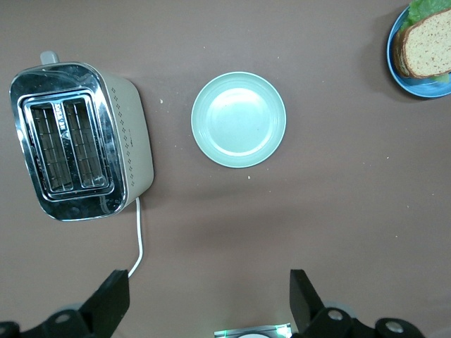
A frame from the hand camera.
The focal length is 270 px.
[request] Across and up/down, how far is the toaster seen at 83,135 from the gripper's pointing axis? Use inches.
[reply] 9.0 to the left, 3.8 up
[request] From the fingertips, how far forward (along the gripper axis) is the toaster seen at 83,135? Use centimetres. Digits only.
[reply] 29.1
